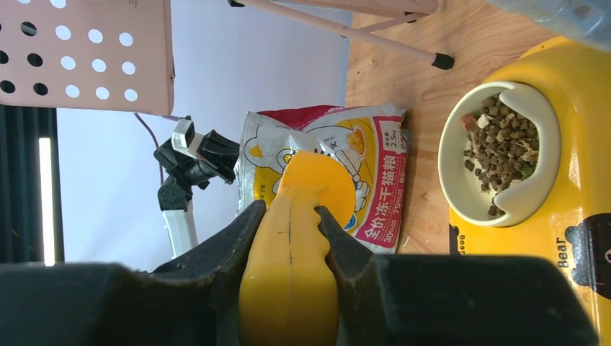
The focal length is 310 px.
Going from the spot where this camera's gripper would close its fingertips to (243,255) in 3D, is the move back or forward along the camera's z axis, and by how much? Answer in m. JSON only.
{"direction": "back", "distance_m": 0.061}

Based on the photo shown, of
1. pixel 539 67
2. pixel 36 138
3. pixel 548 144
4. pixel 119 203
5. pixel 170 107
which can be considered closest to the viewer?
pixel 548 144

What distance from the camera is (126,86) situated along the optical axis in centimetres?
50.2

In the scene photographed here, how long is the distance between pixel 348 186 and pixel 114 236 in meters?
1.112

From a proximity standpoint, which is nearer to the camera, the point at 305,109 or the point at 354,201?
the point at 354,201

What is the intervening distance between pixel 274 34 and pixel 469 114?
0.855 meters

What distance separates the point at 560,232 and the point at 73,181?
1222 mm

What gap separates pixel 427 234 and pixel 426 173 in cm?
9.4

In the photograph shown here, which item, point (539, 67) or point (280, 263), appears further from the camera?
point (539, 67)

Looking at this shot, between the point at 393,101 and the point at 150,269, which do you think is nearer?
the point at 393,101

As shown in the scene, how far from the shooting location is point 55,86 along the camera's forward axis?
48.3 cm

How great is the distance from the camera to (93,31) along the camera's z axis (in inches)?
18.31

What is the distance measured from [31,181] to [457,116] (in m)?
3.092

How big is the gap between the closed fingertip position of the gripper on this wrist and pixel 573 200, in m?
0.193

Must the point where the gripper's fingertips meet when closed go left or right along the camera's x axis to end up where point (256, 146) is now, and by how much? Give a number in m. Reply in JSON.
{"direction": "left", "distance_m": 0.061}

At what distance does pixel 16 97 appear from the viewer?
0.475 m

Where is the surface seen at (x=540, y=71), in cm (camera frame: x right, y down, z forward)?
(18.2, -7.7, 23.4)

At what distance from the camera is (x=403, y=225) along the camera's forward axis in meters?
0.548

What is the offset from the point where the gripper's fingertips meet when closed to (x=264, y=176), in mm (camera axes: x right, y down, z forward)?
(-55, -9, 344)

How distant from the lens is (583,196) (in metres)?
0.197

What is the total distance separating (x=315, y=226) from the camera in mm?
107

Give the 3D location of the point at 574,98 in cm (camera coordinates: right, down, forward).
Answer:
(18.5, -4.9, 20.8)

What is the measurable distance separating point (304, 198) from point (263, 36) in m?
0.995

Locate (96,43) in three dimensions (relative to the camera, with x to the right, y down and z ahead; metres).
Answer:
(-0.317, -0.197, 0.472)

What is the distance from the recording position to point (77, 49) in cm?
47.1

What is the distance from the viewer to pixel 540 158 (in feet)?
0.709

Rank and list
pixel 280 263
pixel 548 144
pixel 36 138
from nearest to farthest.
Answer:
1. pixel 280 263
2. pixel 548 144
3. pixel 36 138
